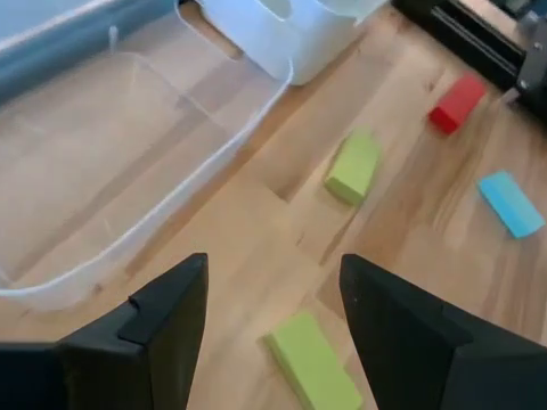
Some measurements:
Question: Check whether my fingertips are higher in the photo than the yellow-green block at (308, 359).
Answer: Yes

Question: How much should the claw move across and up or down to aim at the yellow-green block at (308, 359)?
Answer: Right by 2.4 cm / down by 9.6 cm

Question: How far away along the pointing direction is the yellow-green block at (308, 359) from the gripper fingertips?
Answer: Around 7.0 cm

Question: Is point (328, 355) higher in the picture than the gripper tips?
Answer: No

